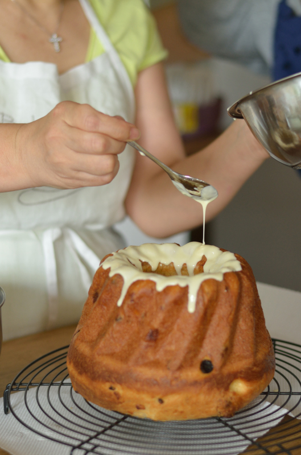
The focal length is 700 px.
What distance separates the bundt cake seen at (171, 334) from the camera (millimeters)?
564
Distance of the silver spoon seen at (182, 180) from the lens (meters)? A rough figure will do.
0.68
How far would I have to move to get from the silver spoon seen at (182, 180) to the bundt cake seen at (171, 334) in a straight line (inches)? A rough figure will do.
7
